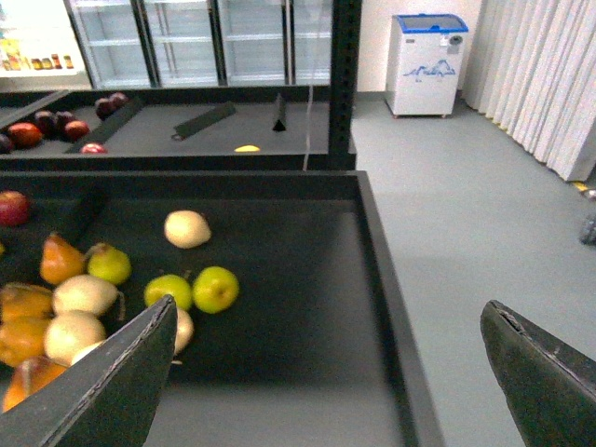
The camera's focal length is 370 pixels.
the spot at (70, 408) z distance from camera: 6.2 cm
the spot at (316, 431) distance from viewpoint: 47.0 cm
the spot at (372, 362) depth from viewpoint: 54.9 cm
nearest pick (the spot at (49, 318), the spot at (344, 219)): The spot at (49, 318)
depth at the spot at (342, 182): 89.2 cm
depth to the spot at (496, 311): 9.4 cm
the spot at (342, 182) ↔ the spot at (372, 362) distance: 46.2 cm
